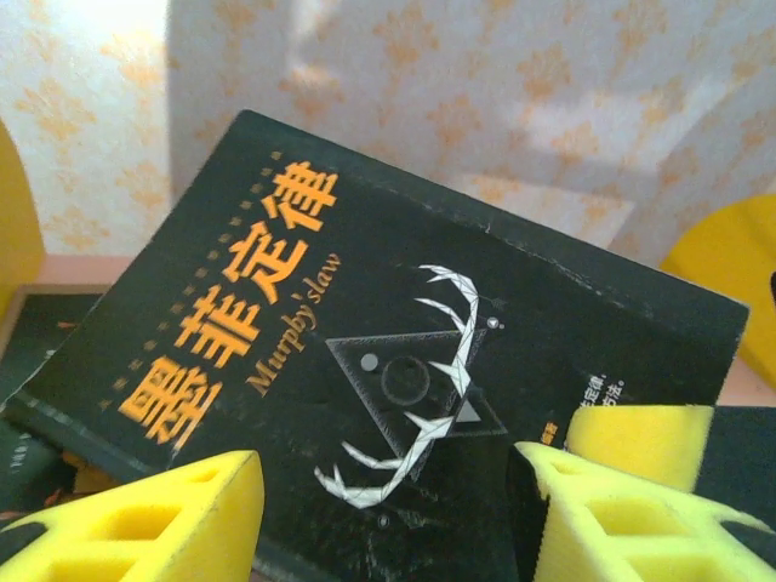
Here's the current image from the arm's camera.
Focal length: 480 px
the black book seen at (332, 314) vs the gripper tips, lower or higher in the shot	Higher.
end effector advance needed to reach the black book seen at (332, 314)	3 inches.
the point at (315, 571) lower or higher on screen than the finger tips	Lower.
